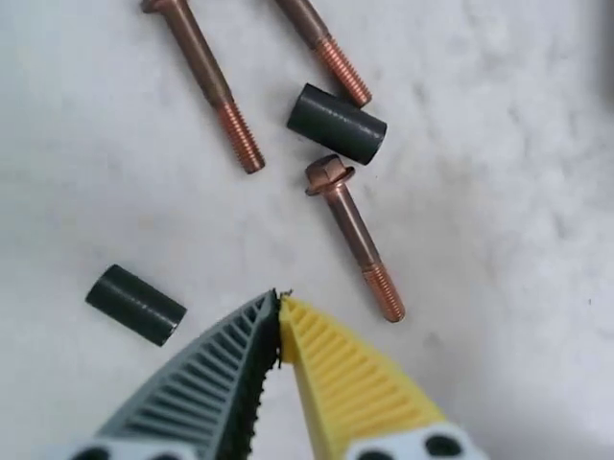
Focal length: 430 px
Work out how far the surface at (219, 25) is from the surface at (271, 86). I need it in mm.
28 millimeters.
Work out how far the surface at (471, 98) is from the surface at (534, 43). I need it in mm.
30 millimeters.
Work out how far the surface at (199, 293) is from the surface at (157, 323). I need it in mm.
21 millimeters.
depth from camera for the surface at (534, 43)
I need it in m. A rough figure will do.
0.16 meters.
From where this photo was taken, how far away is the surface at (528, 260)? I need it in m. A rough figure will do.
0.18 meters.
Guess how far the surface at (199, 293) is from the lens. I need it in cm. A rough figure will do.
18 centimeters.
